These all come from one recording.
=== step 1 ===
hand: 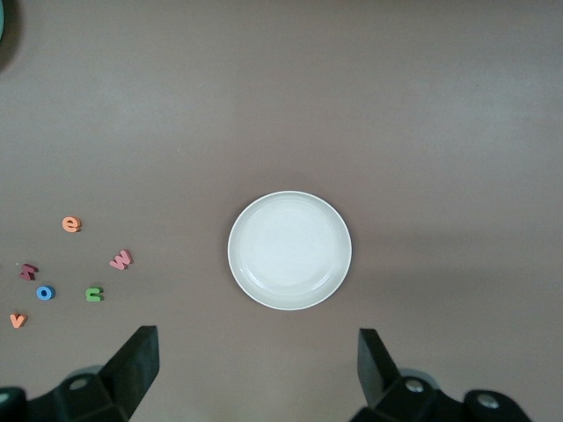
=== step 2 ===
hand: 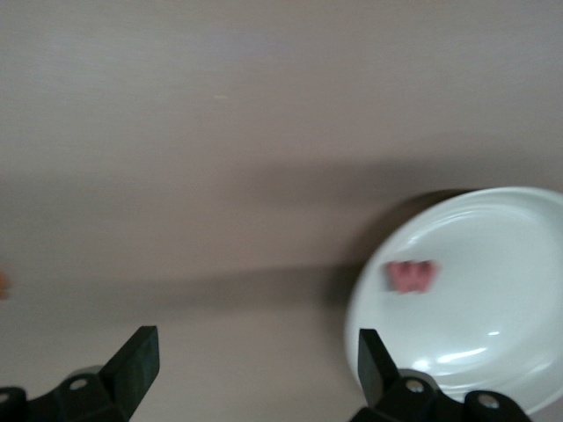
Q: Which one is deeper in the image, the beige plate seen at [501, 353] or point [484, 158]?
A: The beige plate seen at [501, 353]
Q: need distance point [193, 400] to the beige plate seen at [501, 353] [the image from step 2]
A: 25.8 cm
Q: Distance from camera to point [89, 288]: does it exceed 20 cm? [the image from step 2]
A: Yes
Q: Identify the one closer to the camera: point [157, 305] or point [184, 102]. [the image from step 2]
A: Point [184, 102]
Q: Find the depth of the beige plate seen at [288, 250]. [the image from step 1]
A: 56.7 cm
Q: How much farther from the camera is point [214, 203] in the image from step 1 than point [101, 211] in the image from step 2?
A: 32.2 cm
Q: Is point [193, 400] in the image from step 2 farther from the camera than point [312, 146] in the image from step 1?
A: No
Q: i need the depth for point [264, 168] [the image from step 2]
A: 23.4 cm
